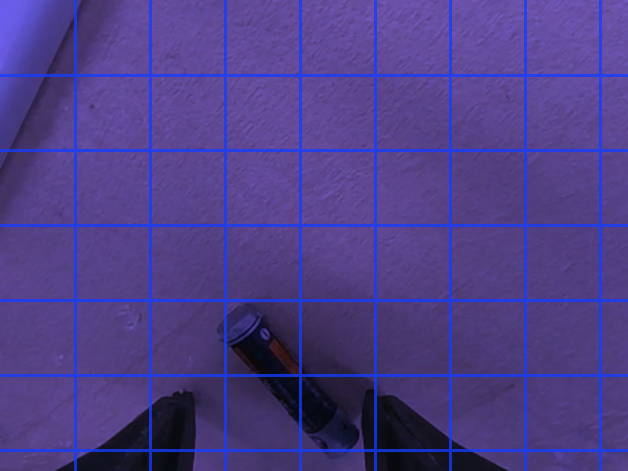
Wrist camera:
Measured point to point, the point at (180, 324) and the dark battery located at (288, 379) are 2.8 centimeters apart.
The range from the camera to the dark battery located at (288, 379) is 14.3 centimeters.
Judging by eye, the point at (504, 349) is 14.8 centimeters from the camera.
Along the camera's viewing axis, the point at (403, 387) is 15.2 centimeters out.
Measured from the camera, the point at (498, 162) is 13.4 centimeters away.
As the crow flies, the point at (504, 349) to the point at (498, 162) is 4.4 centimeters.
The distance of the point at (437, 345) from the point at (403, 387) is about 1.3 centimeters.
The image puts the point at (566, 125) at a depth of 13.1 centimeters.
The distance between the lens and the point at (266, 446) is 15.9 centimeters.
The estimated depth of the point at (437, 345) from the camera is 14.8 centimeters.
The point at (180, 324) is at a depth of 14.8 centimeters.
